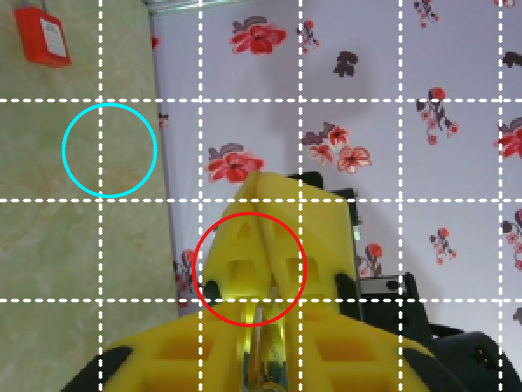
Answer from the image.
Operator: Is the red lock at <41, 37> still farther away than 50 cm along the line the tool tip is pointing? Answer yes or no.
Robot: no
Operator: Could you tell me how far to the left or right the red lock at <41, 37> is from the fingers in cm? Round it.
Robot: 21 cm to the left
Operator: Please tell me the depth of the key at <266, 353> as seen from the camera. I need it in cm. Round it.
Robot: 10 cm
